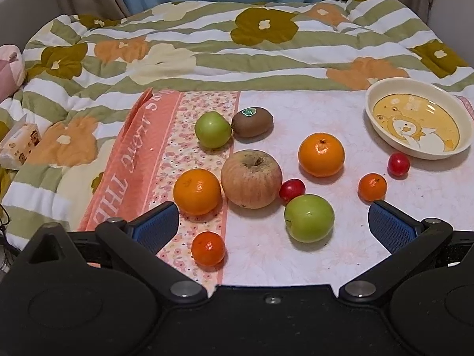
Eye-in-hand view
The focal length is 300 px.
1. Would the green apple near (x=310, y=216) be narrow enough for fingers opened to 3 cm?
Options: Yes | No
No
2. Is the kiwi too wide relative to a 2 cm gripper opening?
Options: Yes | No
Yes
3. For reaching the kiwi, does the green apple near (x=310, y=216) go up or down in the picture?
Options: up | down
up
